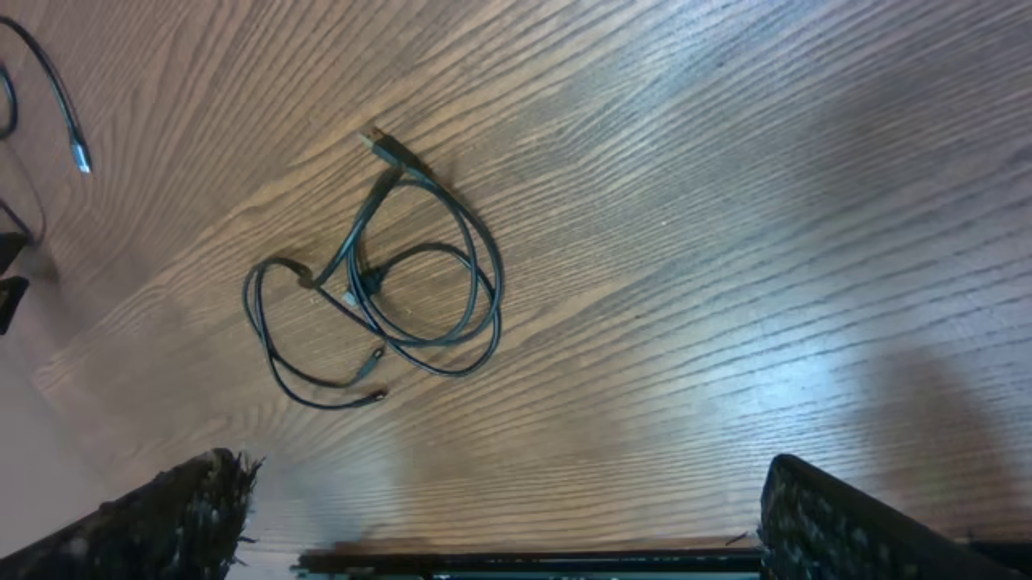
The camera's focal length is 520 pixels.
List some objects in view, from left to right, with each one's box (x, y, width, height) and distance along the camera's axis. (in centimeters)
- black USB cable: [0, 16, 92, 158], 48.0 cm
- black USB cable: [242, 129, 263, 280], 33.7 cm

